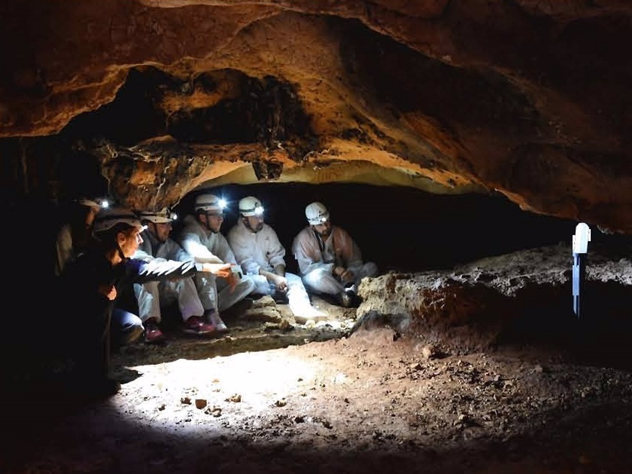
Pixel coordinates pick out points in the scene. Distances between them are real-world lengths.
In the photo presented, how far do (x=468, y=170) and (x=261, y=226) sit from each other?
6580mm

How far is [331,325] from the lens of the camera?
8018 mm

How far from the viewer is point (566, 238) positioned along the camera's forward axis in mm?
10926

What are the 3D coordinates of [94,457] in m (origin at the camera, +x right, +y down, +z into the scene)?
(-1.35, 1.35, 3.25)

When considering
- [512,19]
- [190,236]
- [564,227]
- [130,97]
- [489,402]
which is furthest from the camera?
[564,227]

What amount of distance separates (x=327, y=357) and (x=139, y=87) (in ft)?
11.6

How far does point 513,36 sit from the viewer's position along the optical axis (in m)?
3.15

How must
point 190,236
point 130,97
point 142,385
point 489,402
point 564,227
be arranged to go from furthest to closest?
point 564,227, point 190,236, point 130,97, point 142,385, point 489,402

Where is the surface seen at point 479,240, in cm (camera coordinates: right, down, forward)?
(357, 8, 1173)

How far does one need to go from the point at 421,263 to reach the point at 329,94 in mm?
6479

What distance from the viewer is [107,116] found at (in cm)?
616

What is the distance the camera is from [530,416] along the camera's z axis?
12.1 feet

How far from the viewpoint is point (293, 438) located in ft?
11.6

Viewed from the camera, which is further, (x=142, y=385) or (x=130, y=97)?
(x=130, y=97)

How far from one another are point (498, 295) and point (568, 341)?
2.81 feet

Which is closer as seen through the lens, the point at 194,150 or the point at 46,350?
the point at 46,350

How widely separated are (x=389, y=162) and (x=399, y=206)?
562cm

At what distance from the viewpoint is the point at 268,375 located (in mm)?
5098

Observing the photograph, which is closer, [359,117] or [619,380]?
[619,380]

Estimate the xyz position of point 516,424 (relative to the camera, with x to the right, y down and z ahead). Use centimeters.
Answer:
(134, 125, 357)

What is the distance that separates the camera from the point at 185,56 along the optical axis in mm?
3555

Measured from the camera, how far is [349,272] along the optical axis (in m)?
10.1

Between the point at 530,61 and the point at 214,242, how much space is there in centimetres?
694
